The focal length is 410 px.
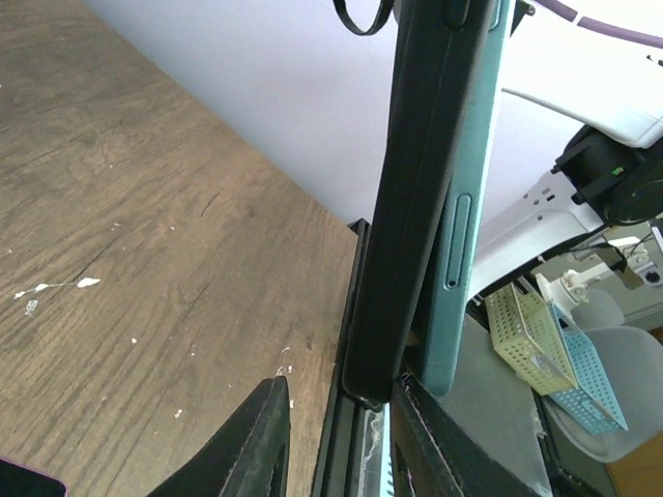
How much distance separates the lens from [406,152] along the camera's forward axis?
0.07m

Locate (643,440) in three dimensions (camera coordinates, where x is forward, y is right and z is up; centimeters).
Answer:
(102.7, 78.8, -48.2)

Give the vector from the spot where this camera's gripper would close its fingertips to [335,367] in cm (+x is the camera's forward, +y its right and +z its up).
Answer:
(44.0, -0.1, -11.7)

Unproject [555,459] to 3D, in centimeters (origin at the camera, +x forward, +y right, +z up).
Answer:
(78.6, 43.1, -40.6)

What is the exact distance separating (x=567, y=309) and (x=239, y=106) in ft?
4.13

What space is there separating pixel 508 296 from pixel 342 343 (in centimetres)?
55.9

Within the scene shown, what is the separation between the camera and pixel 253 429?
6.8 cm

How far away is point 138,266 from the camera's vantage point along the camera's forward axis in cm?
42.2

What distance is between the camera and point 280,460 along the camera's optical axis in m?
0.09

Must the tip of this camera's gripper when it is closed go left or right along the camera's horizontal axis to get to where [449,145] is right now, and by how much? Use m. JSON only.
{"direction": "right", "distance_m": 0.019}

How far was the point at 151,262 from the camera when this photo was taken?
436 mm

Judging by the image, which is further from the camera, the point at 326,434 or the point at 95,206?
the point at 326,434

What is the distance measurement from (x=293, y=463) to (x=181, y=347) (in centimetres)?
16.4

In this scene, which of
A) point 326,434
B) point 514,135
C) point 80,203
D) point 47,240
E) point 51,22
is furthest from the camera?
point 514,135

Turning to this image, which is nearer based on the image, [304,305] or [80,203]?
[80,203]

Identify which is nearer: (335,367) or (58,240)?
(58,240)

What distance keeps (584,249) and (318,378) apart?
0.58 metres

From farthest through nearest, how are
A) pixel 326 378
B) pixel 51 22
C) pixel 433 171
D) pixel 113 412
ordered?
pixel 51 22
pixel 326 378
pixel 113 412
pixel 433 171

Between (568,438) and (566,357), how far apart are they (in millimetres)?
182

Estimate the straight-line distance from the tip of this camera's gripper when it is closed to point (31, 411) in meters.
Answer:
0.31

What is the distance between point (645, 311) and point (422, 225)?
3.86 meters

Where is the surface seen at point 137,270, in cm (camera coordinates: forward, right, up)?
(41.8, -20.6, -1.9)

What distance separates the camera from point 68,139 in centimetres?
45.6

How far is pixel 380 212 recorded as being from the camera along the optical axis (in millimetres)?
77

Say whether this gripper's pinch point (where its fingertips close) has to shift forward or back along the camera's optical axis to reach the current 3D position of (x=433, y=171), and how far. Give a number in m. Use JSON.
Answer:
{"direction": "back", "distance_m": 0.024}

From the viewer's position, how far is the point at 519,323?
0.88 meters

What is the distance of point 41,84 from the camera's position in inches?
18.70
